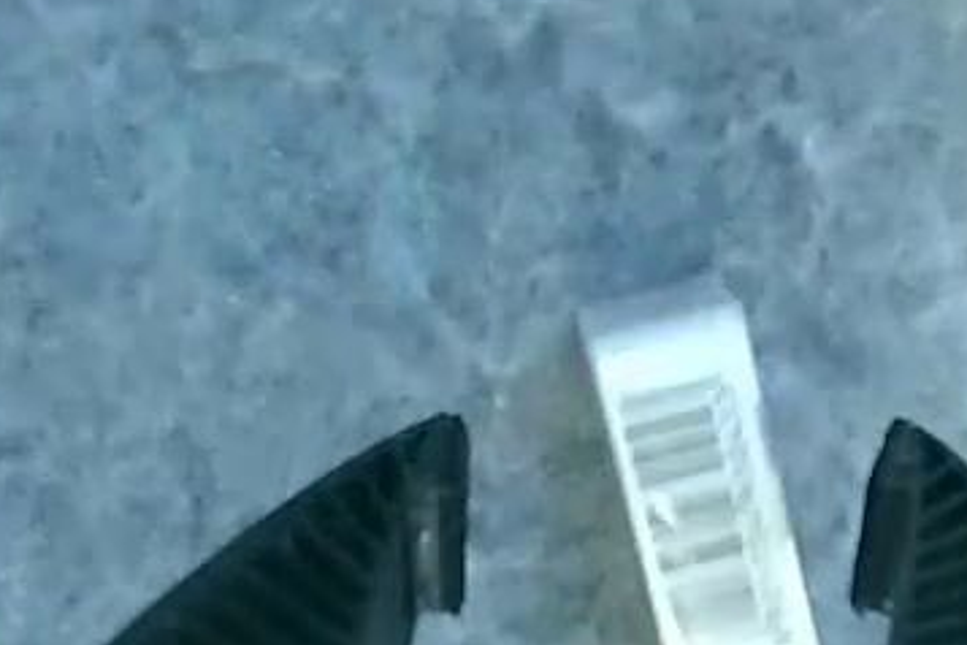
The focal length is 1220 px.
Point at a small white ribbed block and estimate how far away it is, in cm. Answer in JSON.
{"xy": [702, 573], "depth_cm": 12.3}
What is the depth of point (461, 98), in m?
0.127
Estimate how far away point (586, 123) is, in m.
0.128
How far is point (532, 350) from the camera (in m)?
0.133
